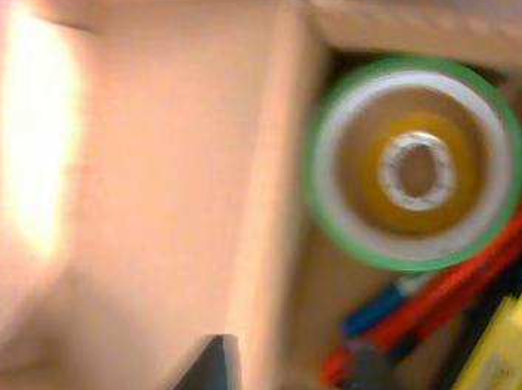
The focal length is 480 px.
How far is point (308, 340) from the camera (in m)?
0.266
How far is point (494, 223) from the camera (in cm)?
20.1
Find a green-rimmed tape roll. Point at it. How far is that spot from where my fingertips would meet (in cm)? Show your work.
Where the fingertips would meet: at (292, 357), depth: about 9.5 cm
Green-rimmed tape roll: at (363, 102), depth: about 22.3 cm
Ahead = object depth - fingertip depth = 22.3 - 9.5 = 12.8 cm
Right of the fingertips: about 3.2 cm
Down from the fingertips: about -7.3 cm
Straight-line distance = sqrt(ahead^2 + right^2 + down^2) = sqrt(12.8^2 + 3.2^2 + (-7.3)^2) = 15.1 cm
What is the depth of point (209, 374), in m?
0.075
